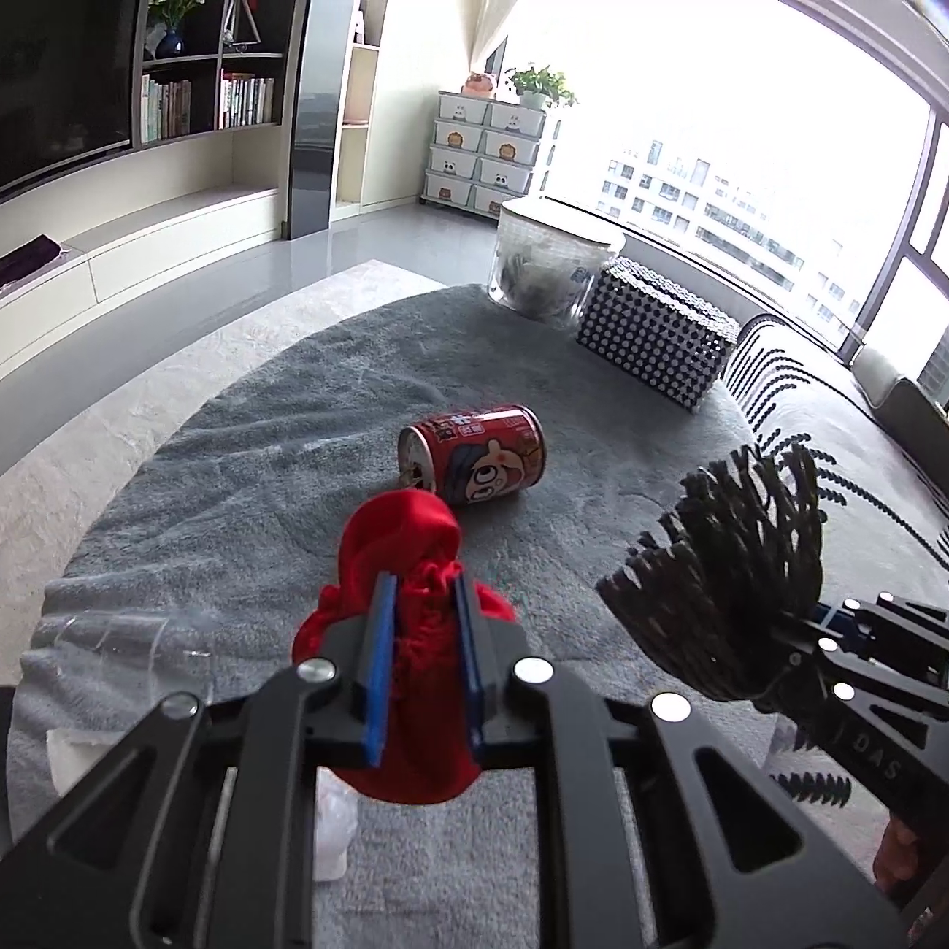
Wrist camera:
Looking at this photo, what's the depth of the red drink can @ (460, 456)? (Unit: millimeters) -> 283 mm.
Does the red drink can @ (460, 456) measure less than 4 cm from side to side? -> No.
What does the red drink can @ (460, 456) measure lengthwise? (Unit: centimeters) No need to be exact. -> 10 cm.
